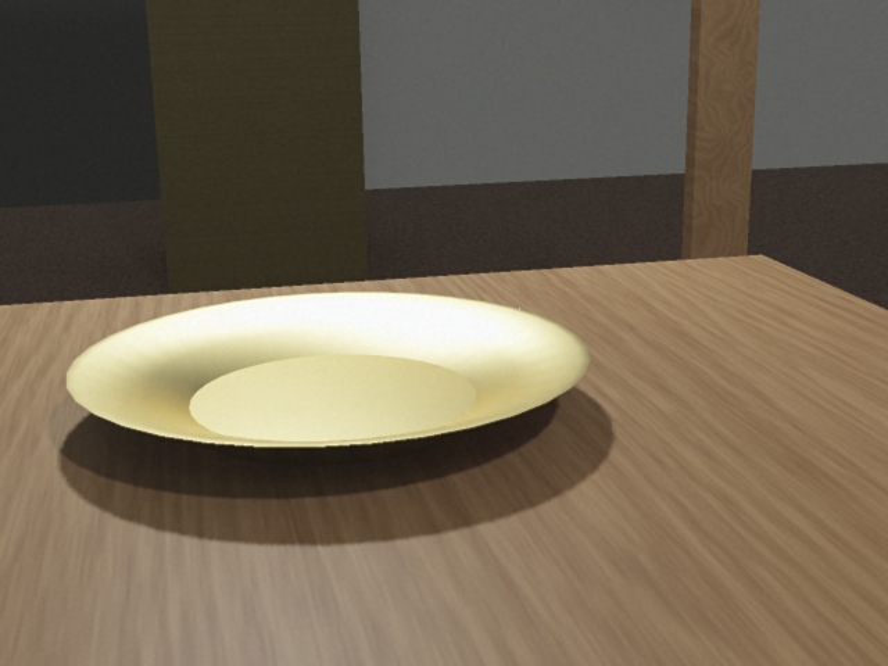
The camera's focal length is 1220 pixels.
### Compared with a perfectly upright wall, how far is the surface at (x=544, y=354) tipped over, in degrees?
69°.

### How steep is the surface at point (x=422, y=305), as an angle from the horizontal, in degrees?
21°.

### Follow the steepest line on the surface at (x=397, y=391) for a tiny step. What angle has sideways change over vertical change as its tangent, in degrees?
90°.

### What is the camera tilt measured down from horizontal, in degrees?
16°.

